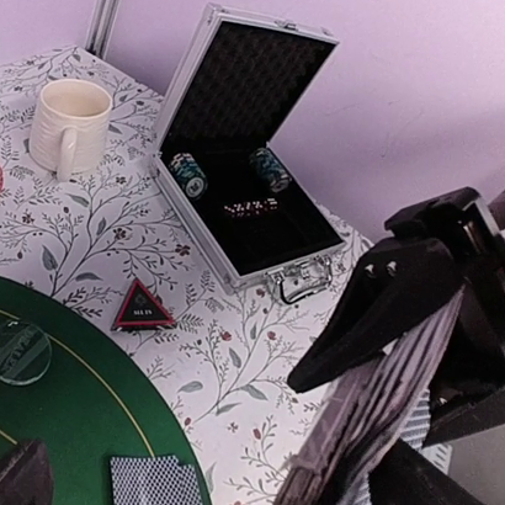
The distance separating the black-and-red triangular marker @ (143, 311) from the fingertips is 32.2cm.
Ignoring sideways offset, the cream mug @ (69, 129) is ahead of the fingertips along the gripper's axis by 39.0cm.
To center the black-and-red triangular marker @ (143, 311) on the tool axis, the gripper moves 6.7cm to the left and 14.0cm down.
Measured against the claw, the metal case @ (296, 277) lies right.
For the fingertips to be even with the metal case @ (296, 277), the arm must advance 39.4cm.
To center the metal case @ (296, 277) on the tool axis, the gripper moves 10.7cm to the right and 16.4cm down.
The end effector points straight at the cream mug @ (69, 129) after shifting 15.7cm to the left and 2.4cm up.
